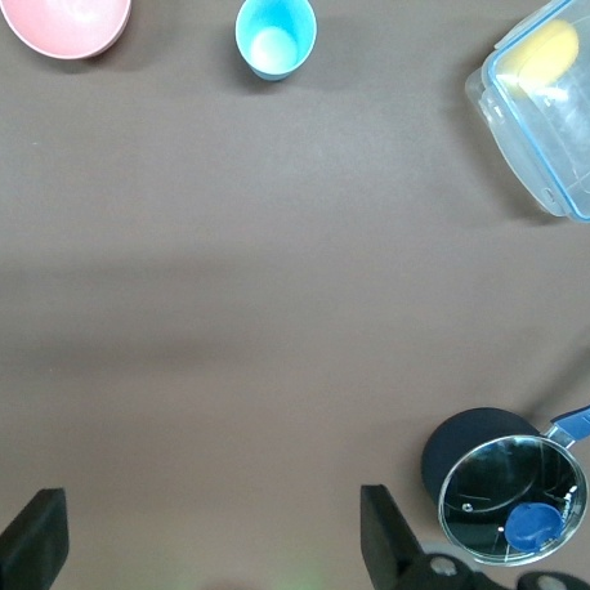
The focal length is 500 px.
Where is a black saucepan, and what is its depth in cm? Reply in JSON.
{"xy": [504, 487], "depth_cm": 59.7}
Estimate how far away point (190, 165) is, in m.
0.576
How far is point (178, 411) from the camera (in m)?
0.649
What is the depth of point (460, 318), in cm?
60.9
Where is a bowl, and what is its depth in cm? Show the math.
Position in the image: (65, 22)
Opposite edges: (12, 30), (123, 30)
Span in the image = 123 - 12 = 111 px
Physical span ≈ 11.8 cm
Distance from the camera = focal length × physical span / span in the image = 500 × 11.8 / 111 = 53.2 cm
